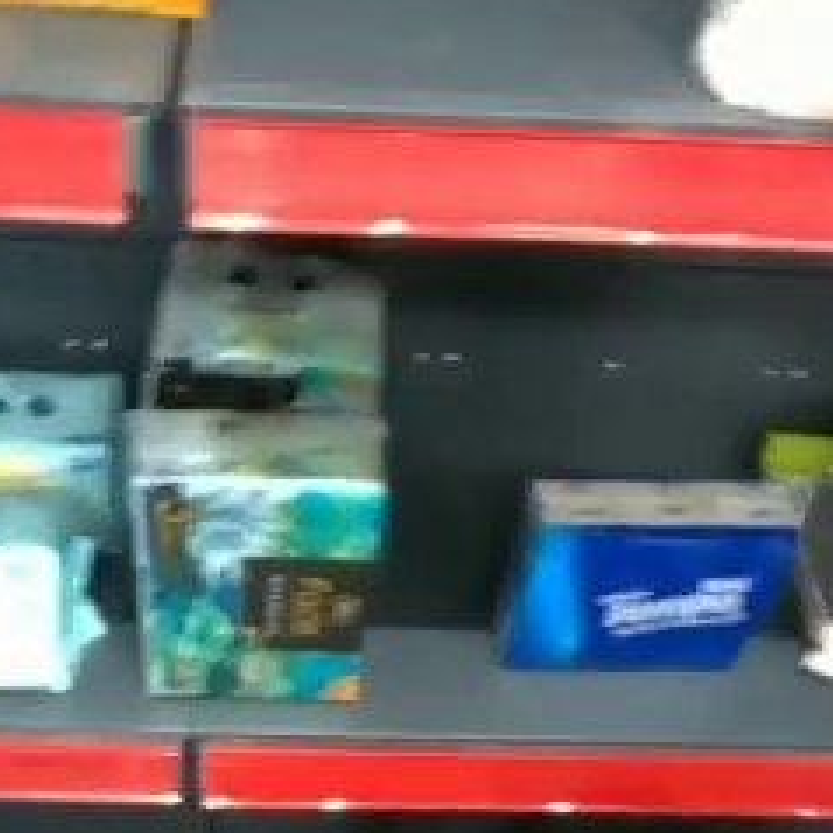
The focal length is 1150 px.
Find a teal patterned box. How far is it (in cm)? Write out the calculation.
Pixel: (264, 502)
Endpoints: (138, 554), (379, 554)
Size in the image = 379 − 138 = 241 px
Physical size ≈ 13.4 cm
Distance = focal length × physical size ÷ size in the image = 1150 × 13.4 ÷ 241 = 63.9 cm
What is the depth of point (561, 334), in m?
0.86
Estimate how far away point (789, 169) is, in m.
0.44
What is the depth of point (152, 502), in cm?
60.8
